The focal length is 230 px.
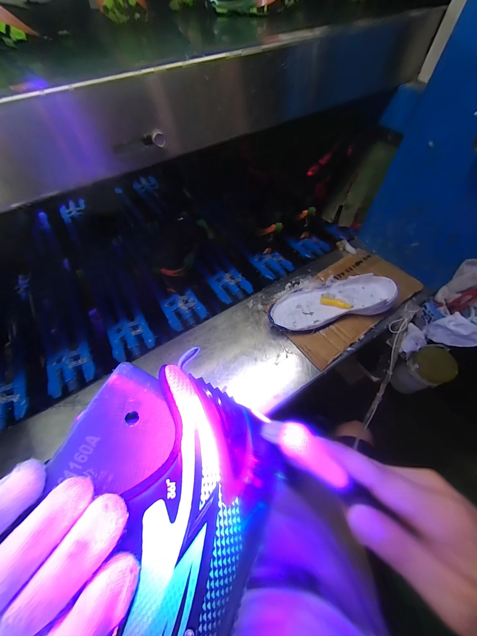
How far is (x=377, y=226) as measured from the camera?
22.25 inches

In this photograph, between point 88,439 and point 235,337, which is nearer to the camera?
point 88,439

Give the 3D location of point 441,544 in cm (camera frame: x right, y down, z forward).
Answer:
(11.0, 12.2, 12.2)

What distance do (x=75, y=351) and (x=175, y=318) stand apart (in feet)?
0.792

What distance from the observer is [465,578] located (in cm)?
11.5

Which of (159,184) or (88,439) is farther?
(159,184)

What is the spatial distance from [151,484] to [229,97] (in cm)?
70.2

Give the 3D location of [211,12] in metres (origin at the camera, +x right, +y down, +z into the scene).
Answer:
(-0.055, -0.623, 0.460)

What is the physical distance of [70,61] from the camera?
0.379 meters

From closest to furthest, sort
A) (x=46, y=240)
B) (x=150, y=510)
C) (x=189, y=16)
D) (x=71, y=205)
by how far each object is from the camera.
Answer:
(x=150, y=510)
(x=189, y=16)
(x=46, y=240)
(x=71, y=205)

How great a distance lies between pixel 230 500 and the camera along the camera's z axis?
0.121 meters

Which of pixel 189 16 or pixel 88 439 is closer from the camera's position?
pixel 88 439

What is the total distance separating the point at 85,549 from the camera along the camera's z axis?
0.338 feet

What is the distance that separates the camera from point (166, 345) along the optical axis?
489 millimetres

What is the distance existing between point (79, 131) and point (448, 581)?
27.85 inches

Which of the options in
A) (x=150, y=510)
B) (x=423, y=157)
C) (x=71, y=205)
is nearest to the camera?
(x=150, y=510)

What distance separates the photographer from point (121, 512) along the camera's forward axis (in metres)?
0.113

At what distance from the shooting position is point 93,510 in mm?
112

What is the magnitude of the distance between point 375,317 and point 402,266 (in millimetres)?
180

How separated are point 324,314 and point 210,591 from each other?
1.425 feet

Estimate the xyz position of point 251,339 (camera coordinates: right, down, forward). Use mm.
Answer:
(28, 45, 482)

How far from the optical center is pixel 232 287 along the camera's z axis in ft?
1.958

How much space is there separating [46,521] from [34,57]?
0.600 meters
